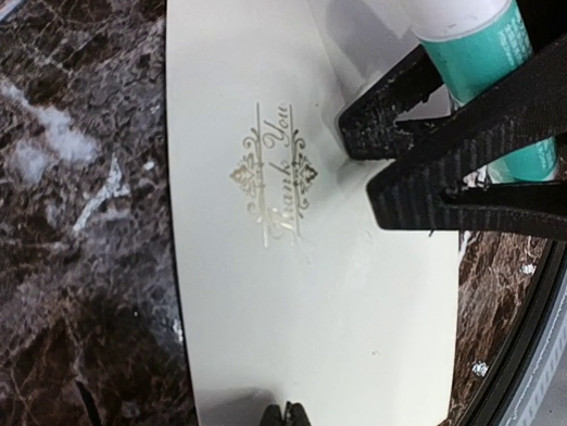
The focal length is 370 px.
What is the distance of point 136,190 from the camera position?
77 millimetres

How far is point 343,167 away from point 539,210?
55mm

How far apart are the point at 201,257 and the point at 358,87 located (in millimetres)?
69

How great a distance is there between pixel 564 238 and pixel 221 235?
0.288ft

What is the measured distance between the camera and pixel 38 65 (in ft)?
0.21

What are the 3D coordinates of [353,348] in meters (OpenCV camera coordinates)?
(0.022, 0.042, 0.109)

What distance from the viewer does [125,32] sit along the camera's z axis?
7.4cm

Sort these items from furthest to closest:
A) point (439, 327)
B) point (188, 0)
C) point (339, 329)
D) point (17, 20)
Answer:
point (439, 327)
point (339, 329)
point (188, 0)
point (17, 20)

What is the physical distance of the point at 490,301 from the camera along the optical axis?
161 millimetres

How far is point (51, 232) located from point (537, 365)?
288mm

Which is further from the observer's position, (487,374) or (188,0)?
(487,374)

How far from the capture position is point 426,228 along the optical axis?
0.08 metres

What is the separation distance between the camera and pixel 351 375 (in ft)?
0.36

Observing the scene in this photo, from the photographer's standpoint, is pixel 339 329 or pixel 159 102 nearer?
pixel 159 102

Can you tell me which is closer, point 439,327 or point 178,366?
point 178,366

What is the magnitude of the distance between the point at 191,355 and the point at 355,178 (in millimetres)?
67

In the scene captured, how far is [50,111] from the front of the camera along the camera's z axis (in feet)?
0.22

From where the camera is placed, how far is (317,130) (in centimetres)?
10.0

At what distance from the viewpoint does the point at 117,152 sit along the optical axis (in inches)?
2.92

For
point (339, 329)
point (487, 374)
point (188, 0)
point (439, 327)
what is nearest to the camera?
point (188, 0)

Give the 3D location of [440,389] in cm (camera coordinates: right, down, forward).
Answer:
(6.8, 7.6, 13.9)

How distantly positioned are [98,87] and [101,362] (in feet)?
0.20

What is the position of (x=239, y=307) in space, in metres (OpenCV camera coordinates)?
(-0.011, 0.023, 0.089)
